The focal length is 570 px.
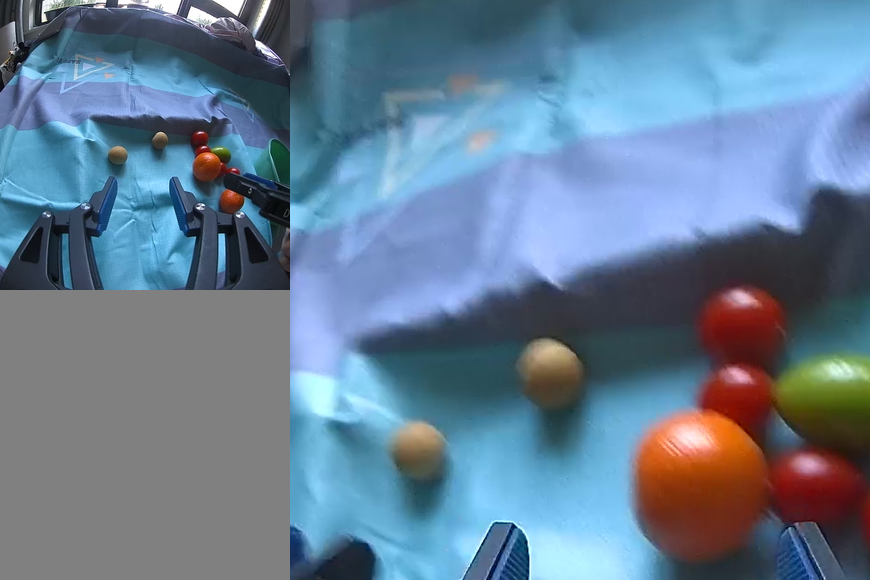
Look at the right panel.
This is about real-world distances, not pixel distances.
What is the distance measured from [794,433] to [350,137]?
484 millimetres

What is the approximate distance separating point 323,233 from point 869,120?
15.99 inches

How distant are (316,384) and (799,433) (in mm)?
249

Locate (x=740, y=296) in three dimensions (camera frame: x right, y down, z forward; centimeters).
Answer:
(5.7, 0.2, 19.8)

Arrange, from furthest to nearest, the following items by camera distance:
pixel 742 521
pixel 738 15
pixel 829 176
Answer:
pixel 738 15, pixel 829 176, pixel 742 521

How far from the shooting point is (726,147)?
0.287 metres

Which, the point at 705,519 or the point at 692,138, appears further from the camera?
the point at 692,138

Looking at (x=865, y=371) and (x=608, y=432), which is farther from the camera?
(x=608, y=432)

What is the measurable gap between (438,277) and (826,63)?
0.842 ft

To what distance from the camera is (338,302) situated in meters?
0.368

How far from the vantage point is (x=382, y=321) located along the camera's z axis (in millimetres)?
283

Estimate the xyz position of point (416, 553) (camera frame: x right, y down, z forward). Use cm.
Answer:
(-7.4, 11.1, 22.3)

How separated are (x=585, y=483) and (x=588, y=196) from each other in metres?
0.155

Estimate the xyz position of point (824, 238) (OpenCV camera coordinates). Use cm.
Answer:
(8.8, -2.1, 19.5)

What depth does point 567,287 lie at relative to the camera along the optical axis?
23.7 cm

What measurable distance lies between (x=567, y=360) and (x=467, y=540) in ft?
0.277

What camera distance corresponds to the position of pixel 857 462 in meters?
0.157

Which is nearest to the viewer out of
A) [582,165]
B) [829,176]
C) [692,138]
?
[829,176]

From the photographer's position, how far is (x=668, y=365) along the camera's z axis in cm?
22.3

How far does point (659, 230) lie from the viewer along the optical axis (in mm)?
235

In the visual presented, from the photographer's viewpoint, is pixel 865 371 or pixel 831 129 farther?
pixel 831 129

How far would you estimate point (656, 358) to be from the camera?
8.92 inches

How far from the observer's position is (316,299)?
38.2 cm
